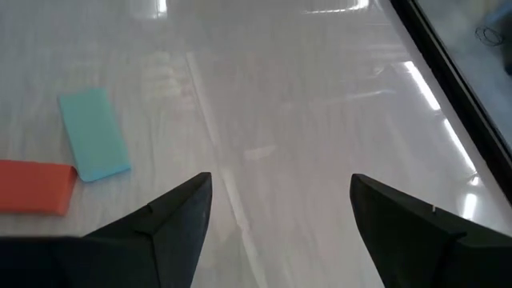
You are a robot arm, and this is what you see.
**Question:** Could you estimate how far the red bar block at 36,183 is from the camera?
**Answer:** approximately 156 mm

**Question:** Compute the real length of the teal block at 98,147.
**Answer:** approximately 64 mm

